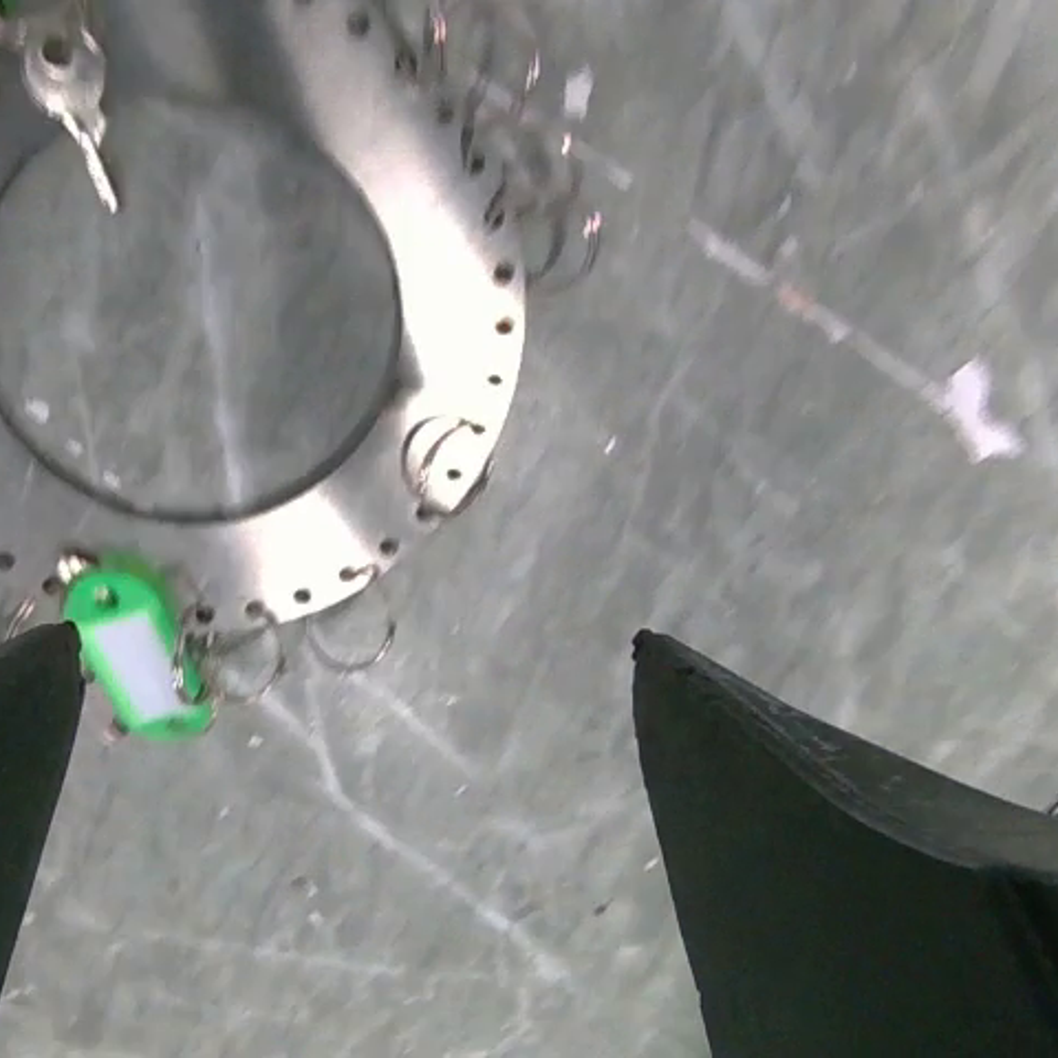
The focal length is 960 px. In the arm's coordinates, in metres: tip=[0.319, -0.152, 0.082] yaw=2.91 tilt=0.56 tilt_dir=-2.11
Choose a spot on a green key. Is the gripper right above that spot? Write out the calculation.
Green key: at (117, 605)
Going straight down, the gripper lands at: (308, 503)
Gap right in the picture ~ -0.044 m
Gap up in the picture ~ -0.020 m
Picture right, in the arm's axes = (cos(yaw), sin(yaw)) = (cos(2.91), sin(2.91)) = (-0.973, 0.230)
Picture up, in the arm's axes = (-sin(yaw), cos(yaw)) = (-0.230, -0.973)
Move = gap right * picture right + gap up * picture up = -0.044 * (-0.973, 0.230) + (-0.020) * (-0.230, -0.973) = (0.047, 0.009) m
New position = tip + move = (0.319, -0.152) + (0.047, 0.009) = (0.366, -0.143) m
Distance to move = sqrt(0.047**2 + 0.009**2) = 0.048 m
Lined up (within 0.02 m)? 0.048 >= 0.02, so no
